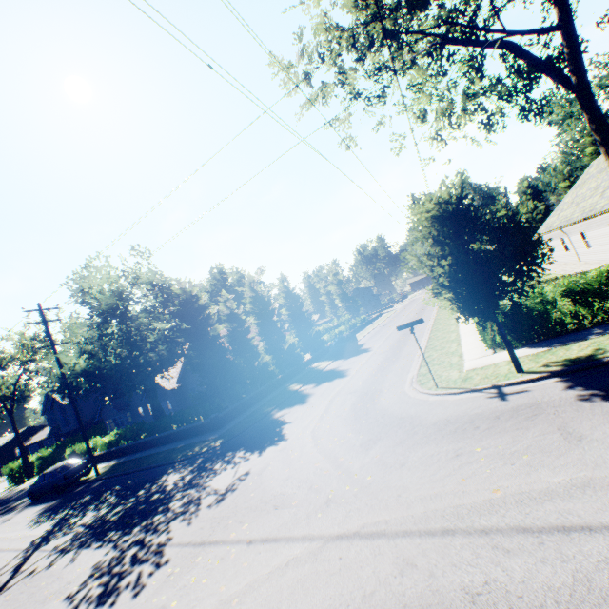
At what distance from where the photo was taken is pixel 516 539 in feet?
13.9

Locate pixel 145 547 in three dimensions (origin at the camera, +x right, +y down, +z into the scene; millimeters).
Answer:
(-4282, 6531, 8180)

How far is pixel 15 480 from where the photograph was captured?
32.8 metres

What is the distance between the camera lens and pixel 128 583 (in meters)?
6.86

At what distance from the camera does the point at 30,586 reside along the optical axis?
8.62 metres

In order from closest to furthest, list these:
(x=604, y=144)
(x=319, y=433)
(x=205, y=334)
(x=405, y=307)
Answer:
(x=319, y=433) < (x=604, y=144) < (x=205, y=334) < (x=405, y=307)

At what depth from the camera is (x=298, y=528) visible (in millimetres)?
6348

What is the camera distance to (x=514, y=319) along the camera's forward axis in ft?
37.3

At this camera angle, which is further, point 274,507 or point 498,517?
point 274,507

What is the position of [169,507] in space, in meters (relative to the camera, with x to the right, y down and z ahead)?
(-4.48, 6.76, 10.13)

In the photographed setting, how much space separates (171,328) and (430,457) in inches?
992

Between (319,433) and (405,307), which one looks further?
(405,307)

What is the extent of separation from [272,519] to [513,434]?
5701mm

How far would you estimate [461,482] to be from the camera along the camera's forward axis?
5719 mm

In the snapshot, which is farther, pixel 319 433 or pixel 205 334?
pixel 205 334

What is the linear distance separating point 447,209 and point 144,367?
21.5 m

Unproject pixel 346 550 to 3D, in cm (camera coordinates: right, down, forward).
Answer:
(73, 423, 523)

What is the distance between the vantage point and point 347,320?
5041 cm

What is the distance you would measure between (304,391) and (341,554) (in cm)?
1472

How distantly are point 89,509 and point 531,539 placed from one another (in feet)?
55.3

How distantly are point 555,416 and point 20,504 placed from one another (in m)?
31.4

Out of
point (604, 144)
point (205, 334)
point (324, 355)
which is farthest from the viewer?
point (324, 355)

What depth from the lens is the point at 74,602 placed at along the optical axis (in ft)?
22.9
